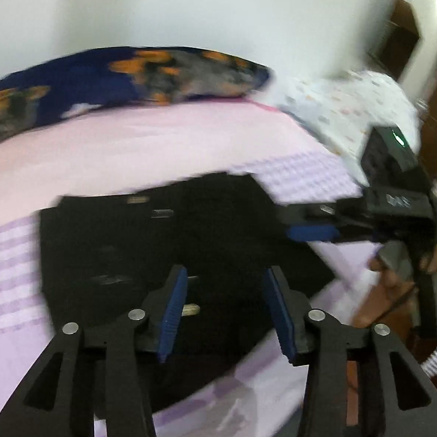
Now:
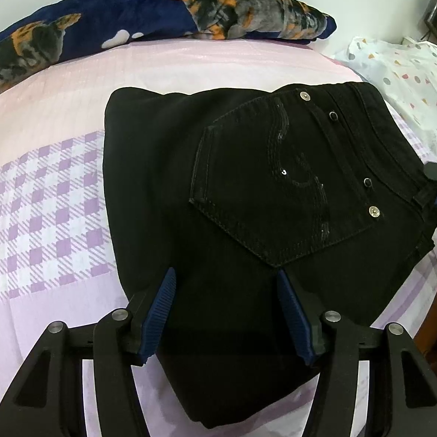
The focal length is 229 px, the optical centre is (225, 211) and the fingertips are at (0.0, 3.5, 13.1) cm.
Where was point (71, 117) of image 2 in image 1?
[44, 190]
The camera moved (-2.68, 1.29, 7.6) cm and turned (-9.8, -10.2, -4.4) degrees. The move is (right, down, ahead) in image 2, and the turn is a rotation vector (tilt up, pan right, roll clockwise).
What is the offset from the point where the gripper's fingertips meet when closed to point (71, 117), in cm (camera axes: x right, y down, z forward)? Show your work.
In image 1: (44, 190)
Lens distortion: too large to triangulate
Depth by eye ≈ 19.0 cm
Right of the camera ≈ -16.5 cm
Down from the camera ≈ -10.0 cm
Offset = (right, down, depth) − fingertips = (-16.5, -10.0, 19.0) − (0.0, 3.5, 13.1) = (-16.5, -13.5, 5.9) cm
Between the fingers? no
